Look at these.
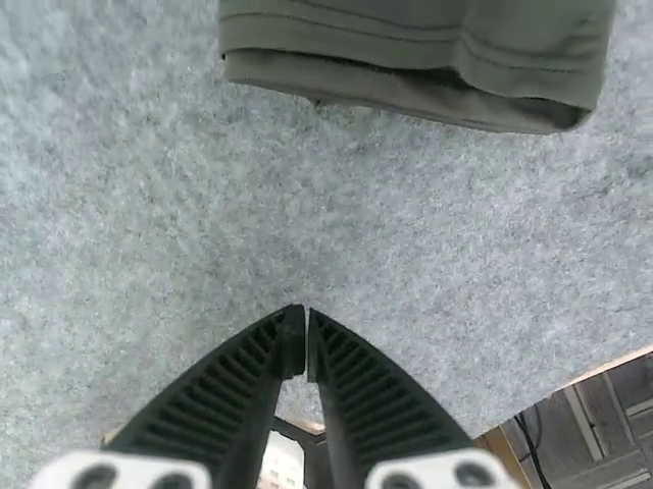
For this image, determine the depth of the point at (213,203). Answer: 8.8 inches.
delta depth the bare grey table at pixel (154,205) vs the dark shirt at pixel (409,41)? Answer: 2.4 inches.
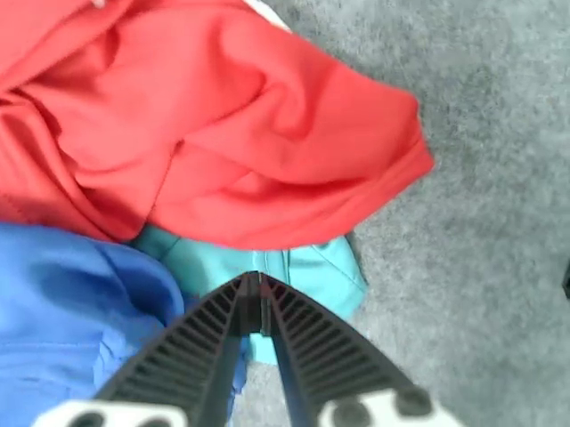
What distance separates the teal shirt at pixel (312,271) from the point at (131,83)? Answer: 4.9 inches.
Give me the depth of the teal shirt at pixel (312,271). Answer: 8.4 inches.
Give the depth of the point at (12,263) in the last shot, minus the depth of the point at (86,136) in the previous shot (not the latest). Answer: -3.5 inches.
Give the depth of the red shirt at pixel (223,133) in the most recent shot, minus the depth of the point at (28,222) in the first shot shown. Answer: -2.8 inches.
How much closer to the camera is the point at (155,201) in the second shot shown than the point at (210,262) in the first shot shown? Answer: 2.7 inches.
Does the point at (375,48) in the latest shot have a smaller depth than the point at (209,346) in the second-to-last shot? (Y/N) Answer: Y.
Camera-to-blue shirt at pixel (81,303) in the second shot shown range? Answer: 5.5 inches.
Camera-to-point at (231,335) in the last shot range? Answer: 4.1 inches.
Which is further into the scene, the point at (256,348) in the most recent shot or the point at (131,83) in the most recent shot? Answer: The point at (256,348) in the most recent shot.
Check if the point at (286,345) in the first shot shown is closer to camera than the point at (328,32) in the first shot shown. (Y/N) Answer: Y.
